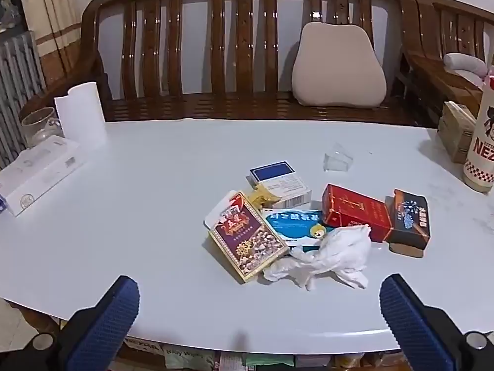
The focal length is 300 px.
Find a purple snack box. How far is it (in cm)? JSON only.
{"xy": [246, 236], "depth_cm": 32.1}
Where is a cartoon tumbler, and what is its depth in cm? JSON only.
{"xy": [493, 137], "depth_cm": 35.9}
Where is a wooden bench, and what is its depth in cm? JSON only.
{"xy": [251, 58], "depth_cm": 129.2}
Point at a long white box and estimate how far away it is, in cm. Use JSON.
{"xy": [37, 174], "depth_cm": 42.1}
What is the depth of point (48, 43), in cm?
101.4
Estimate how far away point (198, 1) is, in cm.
123.5
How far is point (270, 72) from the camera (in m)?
1.323
